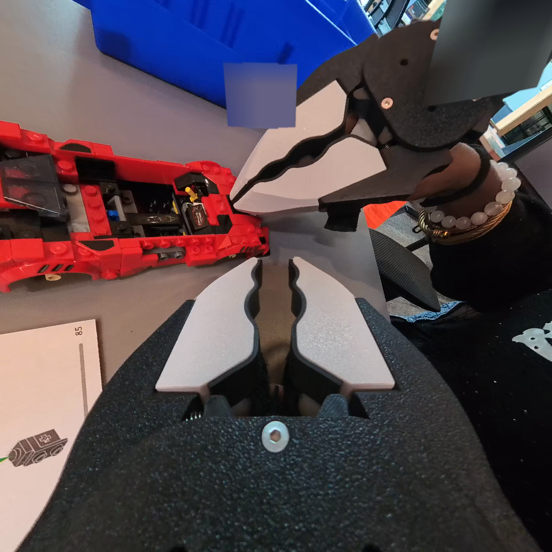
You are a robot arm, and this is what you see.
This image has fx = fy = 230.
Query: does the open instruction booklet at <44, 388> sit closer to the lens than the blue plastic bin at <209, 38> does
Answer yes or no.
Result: yes
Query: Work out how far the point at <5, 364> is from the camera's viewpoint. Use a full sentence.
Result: The point at <5, 364> lies at roughly 9.0 cm from the camera.
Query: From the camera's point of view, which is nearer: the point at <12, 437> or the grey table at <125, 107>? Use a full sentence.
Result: Checking the point at <12, 437> against the grey table at <125, 107>, the one with less depth is the point at <12, 437>.
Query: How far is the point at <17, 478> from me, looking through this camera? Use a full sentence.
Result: The estimated depth of the point at <17, 478> from the camera is 8.1 cm.
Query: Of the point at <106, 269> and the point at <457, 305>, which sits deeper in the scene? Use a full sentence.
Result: In terms of distance to the camera, between the point at <106, 269> and the point at <457, 305> the larger belongs to the point at <457, 305>.
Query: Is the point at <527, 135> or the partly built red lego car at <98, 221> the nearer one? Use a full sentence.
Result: Comparing the point at <527, 135> and the partly built red lego car at <98, 221>, the smaller distance from the camera belongs to the partly built red lego car at <98, 221>.
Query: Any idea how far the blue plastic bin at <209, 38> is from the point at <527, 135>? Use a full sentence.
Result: The actual distance between the blue plastic bin at <209, 38> and the point at <527, 135> is close to 531.7 cm.
